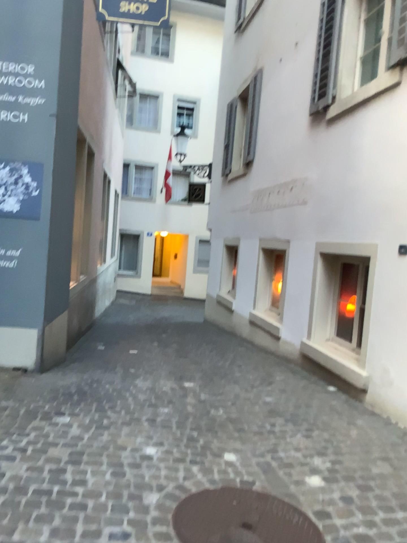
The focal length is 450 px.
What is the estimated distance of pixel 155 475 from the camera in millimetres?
2398

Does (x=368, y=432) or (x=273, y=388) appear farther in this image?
(x=273, y=388)

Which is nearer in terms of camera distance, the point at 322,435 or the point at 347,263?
the point at 322,435

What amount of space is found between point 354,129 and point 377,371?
239cm

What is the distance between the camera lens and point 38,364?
404 centimetres

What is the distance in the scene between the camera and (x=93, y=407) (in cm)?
323

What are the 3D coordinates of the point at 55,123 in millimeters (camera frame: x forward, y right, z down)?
(4051, -1332, -1285)

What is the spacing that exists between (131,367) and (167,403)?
1.08 metres

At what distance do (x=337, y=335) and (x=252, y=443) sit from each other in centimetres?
235

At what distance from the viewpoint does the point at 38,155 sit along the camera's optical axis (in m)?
4.03

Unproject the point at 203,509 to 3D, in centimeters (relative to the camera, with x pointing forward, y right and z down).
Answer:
(215, 0, 117)

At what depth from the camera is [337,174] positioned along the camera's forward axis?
486 cm

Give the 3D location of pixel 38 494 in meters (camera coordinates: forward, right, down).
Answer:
(2.08, -0.76, 1.06)

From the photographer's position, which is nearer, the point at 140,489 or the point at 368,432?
the point at 140,489

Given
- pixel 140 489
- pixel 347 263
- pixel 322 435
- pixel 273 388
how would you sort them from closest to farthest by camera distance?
pixel 140 489
pixel 322 435
pixel 273 388
pixel 347 263

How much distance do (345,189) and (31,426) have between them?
362 cm

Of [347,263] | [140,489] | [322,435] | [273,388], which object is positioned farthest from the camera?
[347,263]

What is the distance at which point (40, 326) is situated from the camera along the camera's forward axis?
4.03 metres

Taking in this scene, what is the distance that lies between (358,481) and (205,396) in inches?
61.7

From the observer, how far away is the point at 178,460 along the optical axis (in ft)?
8.54

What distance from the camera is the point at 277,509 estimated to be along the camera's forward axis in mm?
2229

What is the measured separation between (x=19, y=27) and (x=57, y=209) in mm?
1625

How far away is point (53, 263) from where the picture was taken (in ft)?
13.6
